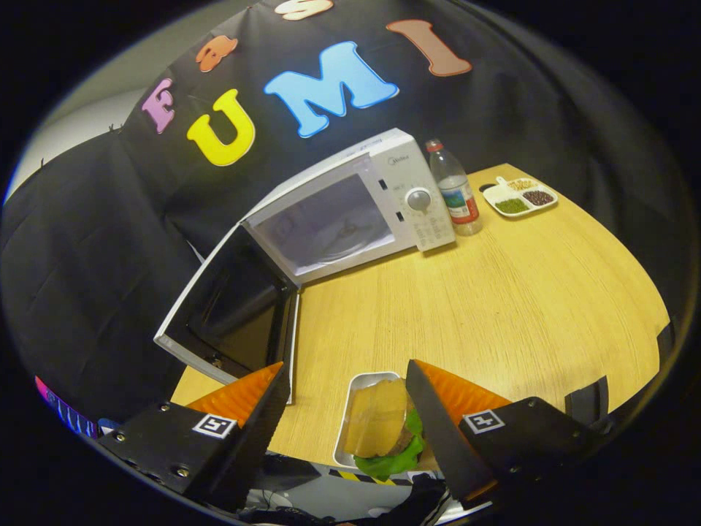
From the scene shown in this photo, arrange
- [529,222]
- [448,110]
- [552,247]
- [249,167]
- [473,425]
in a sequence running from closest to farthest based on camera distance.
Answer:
[473,425], [552,247], [529,222], [448,110], [249,167]

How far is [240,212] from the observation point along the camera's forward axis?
0.879 metres

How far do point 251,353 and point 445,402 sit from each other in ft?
0.950

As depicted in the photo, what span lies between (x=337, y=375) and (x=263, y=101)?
88.9cm

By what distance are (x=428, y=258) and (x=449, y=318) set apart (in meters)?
0.158

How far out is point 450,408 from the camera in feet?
0.250

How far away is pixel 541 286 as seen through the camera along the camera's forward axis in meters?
0.258

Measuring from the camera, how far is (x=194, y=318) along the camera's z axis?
23.6cm

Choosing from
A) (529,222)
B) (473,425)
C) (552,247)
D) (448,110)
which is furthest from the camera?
(448,110)

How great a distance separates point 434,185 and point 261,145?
63.5 cm

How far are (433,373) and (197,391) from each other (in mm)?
664

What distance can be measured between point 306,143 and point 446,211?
0.536 m

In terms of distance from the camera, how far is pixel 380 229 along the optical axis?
1.588 feet

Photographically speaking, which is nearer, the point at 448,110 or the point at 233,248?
the point at 233,248

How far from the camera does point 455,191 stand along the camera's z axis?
0.378 metres

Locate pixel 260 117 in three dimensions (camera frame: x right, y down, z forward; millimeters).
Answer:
(-297, -562, 614)

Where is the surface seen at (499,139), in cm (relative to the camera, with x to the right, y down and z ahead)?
(44.6, -43.0, 52.0)

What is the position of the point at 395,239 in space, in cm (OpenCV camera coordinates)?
(8.8, -5.2, 46.0)

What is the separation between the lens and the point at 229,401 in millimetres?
81

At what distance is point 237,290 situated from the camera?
13.52 inches

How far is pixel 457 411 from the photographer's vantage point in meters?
0.073

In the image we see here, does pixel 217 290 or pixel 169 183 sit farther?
pixel 169 183
